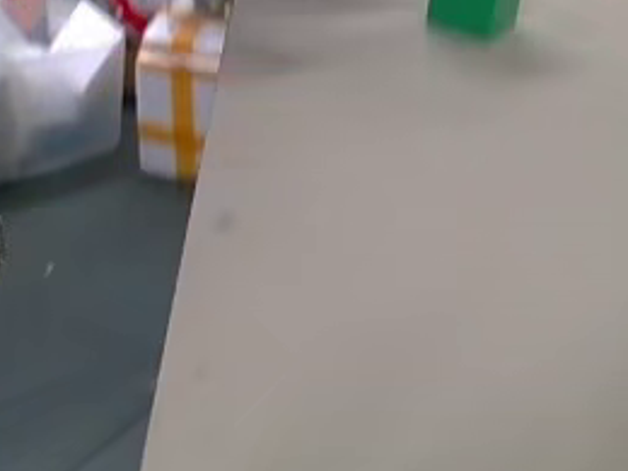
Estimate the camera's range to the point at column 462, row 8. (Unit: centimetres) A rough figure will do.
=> approx. 42 centimeters
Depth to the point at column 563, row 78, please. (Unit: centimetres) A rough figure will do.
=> approx. 40 centimeters
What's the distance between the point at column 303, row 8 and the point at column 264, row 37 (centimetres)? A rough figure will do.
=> approx. 4 centimeters
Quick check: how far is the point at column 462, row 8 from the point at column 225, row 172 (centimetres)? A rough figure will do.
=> approx. 17 centimeters
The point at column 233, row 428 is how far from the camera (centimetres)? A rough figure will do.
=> approx. 23 centimeters
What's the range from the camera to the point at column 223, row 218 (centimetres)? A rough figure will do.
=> approx. 30 centimeters
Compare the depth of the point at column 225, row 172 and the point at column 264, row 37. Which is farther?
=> the point at column 264, row 37
